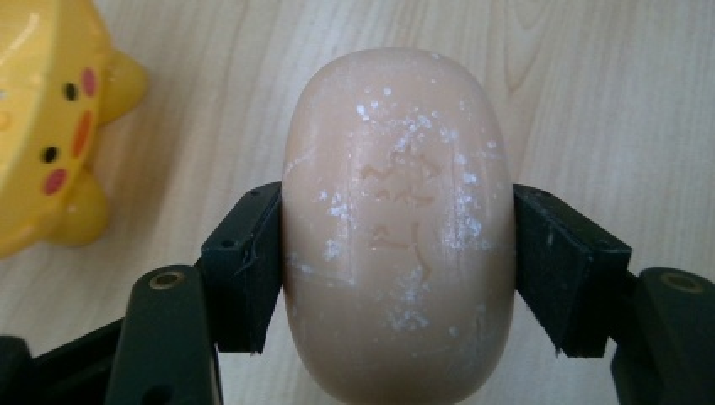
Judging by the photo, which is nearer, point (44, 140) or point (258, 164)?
point (44, 140)

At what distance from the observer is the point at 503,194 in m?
0.07

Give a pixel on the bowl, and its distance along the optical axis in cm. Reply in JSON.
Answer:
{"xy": [41, 118], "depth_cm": 10.8}

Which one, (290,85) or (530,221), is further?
(290,85)

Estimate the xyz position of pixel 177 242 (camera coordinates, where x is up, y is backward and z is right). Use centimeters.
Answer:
(-1.7, -15.6, -7.7)

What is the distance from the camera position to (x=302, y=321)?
7.5 cm

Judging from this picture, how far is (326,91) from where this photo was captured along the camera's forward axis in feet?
0.26

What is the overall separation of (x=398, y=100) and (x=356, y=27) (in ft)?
0.36

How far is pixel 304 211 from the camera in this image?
7.4 cm

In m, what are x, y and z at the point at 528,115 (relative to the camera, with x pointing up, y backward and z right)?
(0.038, -0.158, 0.074)

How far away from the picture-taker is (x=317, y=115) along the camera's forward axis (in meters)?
0.08

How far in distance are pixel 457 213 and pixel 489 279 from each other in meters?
0.01

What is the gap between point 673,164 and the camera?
154mm

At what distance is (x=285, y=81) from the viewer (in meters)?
0.16

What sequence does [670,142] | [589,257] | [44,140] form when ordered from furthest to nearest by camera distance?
[670,142] > [44,140] > [589,257]

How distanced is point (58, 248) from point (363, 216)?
0.16 m

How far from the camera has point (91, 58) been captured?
124 millimetres
